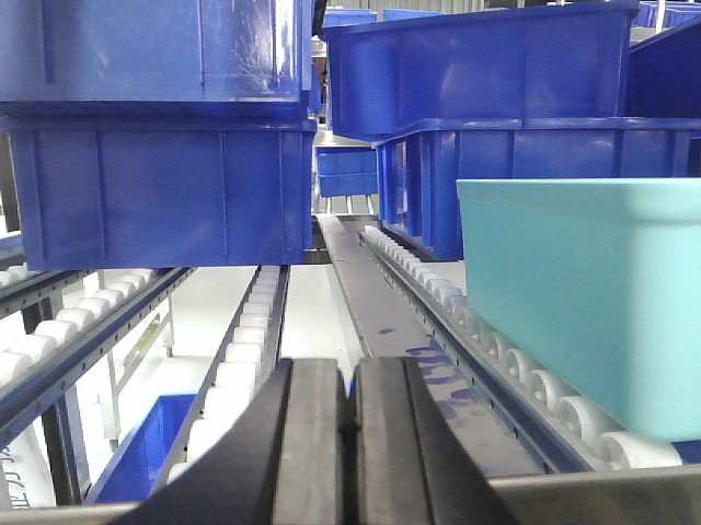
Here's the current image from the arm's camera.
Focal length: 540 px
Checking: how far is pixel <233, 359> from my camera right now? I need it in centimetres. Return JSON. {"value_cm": 37.1}
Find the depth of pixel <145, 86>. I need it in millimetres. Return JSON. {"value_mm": 518}
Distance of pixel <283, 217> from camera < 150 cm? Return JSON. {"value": true}
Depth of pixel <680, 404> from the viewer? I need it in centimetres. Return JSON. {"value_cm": 23.0}
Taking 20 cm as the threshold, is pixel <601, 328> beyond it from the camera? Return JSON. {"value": true}
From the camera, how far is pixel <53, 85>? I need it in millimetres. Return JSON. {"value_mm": 514}
